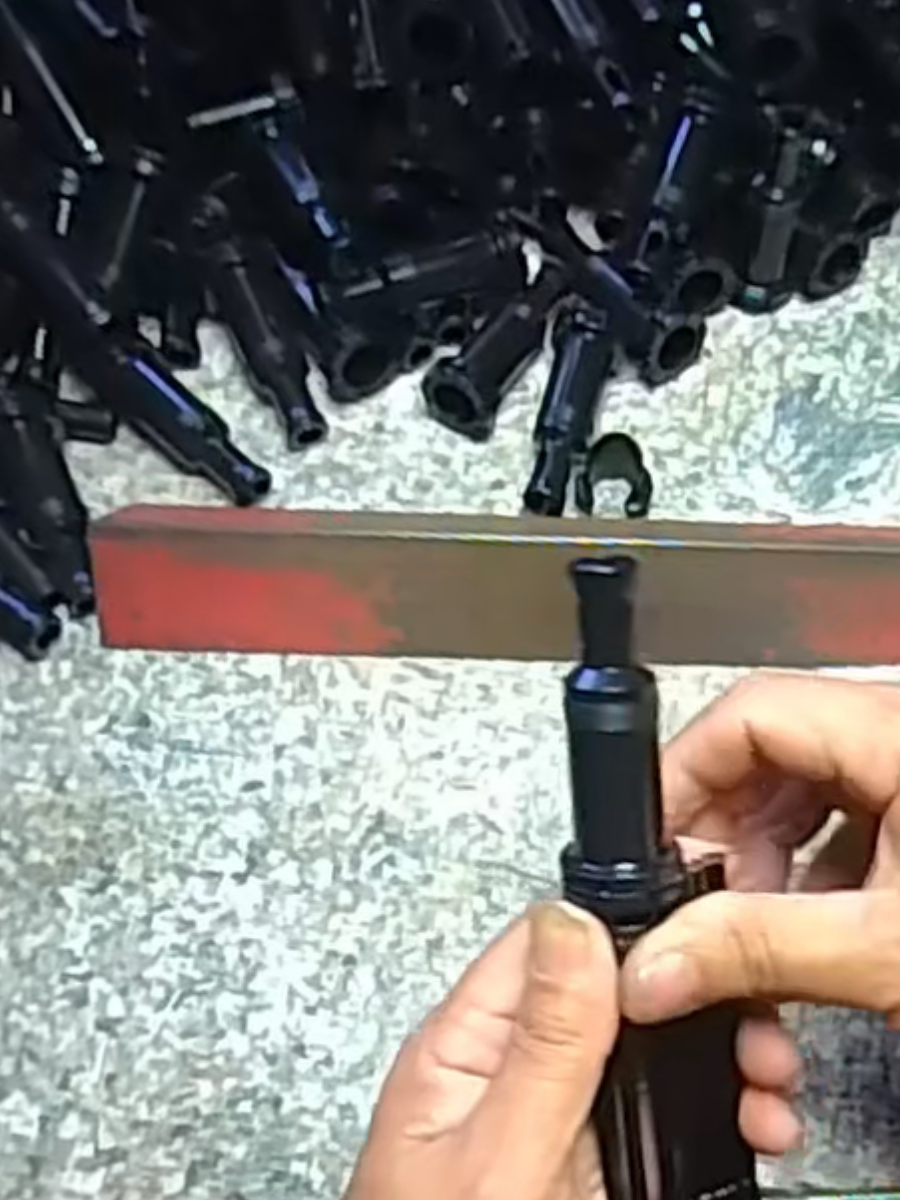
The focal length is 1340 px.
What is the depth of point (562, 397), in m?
0.405
